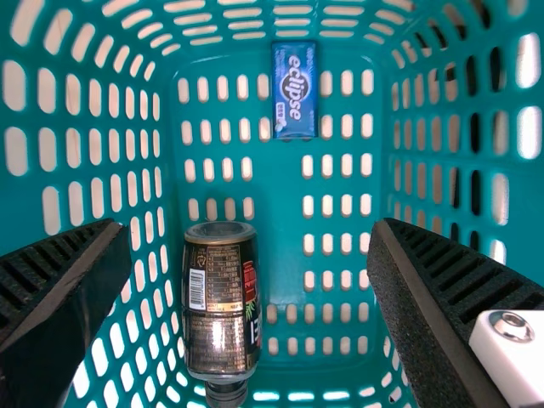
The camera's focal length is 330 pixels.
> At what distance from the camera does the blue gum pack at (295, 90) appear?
26.9 cm, roughly.
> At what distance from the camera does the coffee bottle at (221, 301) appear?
26.2 cm, roughly.
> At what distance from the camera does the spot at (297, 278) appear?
32.5 cm, roughly.
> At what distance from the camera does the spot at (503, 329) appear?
6.1 cm, roughly.
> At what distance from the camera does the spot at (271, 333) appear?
33.8 cm, roughly.
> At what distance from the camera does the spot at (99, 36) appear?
19.6 cm, roughly.
